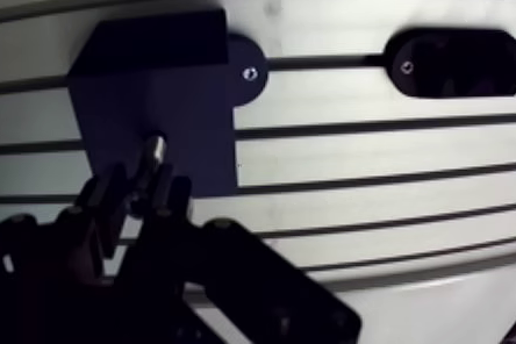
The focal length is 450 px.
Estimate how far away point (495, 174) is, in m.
0.32
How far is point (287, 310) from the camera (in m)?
0.10
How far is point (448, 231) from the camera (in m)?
0.36
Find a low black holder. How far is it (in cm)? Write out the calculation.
Location: (164, 74)
Edges: (68, 72), (233, 108)
Apparent size = sqrt((233 - 68)^2 + (108 - 72)^2) = 169 px
True size ≈ 7.8 cm
Depth = focal length * true size / apparent size = 450 * 7.8 / 169 = 20.8 cm
